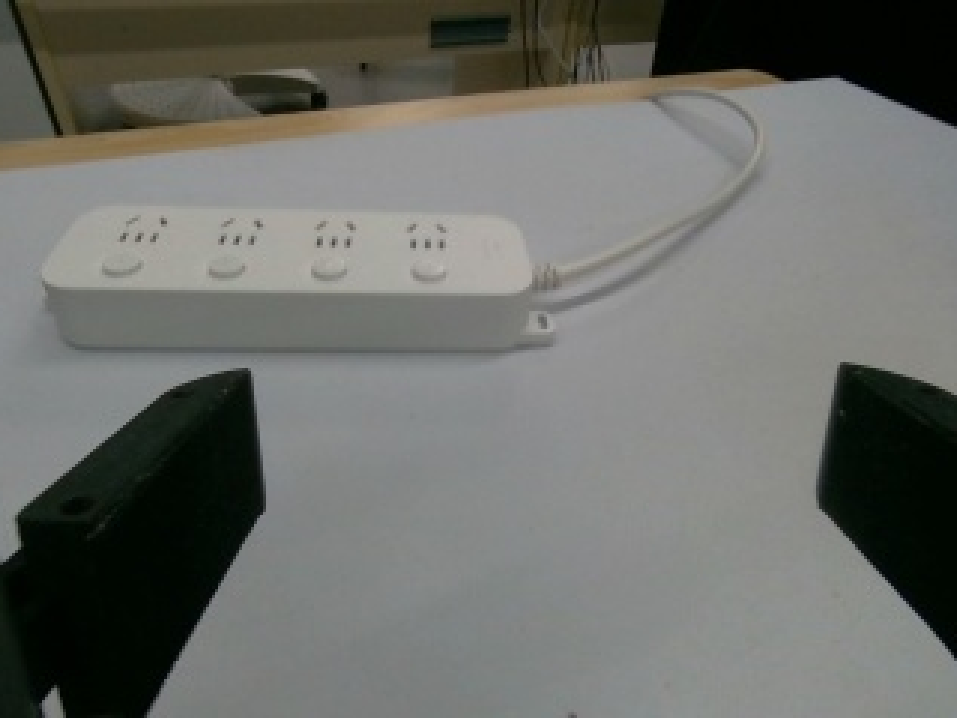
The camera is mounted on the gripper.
[request] Need the power strip at pixel x=168, y=276's length.
[A] 13.4 in [B] 7.7 in [C] 4.4 in
[reply] [B] 7.7 in
